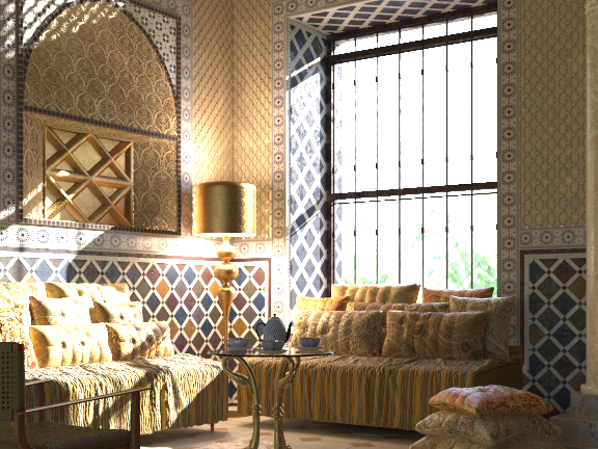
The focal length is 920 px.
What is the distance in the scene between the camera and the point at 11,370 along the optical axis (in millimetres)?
4755

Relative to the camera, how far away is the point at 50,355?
8.47 meters

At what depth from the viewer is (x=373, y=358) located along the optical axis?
984cm

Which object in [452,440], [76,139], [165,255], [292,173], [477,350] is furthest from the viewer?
[292,173]

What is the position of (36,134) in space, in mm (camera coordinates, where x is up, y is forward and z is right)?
(942, 9743, -2766)

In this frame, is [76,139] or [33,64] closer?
[33,64]

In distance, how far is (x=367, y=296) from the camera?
10.6 meters

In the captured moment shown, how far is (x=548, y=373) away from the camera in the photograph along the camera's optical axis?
381 inches

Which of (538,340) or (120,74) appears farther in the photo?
(120,74)

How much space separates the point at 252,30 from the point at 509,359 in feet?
18.1

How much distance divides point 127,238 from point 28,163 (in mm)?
1523

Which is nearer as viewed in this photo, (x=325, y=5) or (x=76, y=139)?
(x=76, y=139)

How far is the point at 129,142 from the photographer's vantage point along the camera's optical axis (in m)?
11.0

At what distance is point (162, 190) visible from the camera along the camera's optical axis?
1117cm

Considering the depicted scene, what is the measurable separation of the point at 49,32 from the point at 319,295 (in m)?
4.82

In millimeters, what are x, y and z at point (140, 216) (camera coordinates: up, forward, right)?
(90, 11017, -1898)

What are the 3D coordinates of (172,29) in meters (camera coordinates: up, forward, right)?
(2.35, 11.35, -1.54)

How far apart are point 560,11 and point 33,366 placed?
644 centimetres

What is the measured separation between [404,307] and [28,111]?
14.7 feet

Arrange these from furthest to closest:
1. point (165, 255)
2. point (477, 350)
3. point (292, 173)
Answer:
point (292, 173) → point (165, 255) → point (477, 350)

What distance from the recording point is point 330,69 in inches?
496

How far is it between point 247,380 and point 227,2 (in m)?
6.22

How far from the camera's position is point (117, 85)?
34.5 ft
